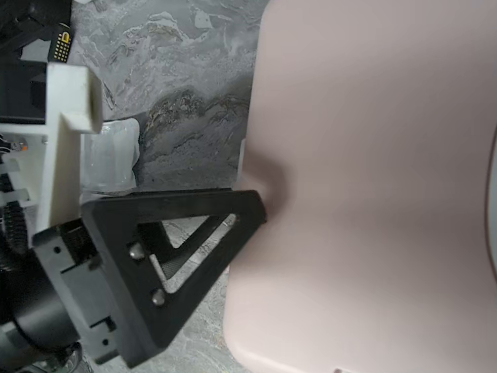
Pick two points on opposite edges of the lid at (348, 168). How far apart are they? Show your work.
True size ≈ 13.3 cm
Endpoints: (243, 157), (487, 183)
Size in pixels = √((487 - 243)² + (183 - 157)²) = 245 px
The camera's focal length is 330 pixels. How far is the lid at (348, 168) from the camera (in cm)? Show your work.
Depth = focal length × true size / size in pixels = 330 × 13.3 / 245 = 17.9 cm
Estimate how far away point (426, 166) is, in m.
0.167
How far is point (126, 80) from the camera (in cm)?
49.0
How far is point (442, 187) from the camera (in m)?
0.163
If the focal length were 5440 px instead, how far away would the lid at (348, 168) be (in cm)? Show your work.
Depth = focal length × true size / size in pixels = 5440 × 13.3 / 245 = 295.3 cm
